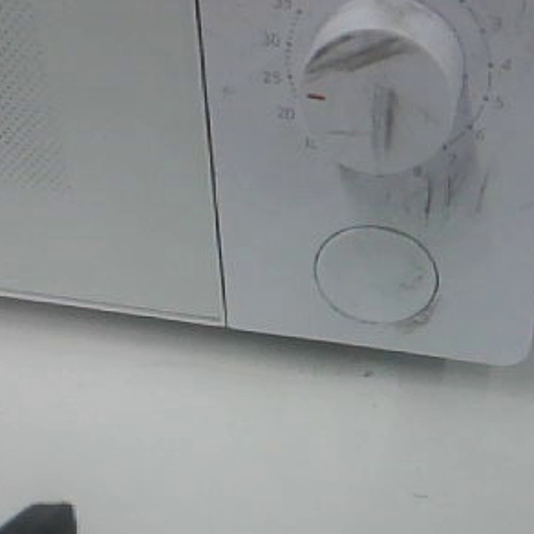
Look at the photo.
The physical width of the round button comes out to 35 mm.
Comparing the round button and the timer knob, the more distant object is the round button.
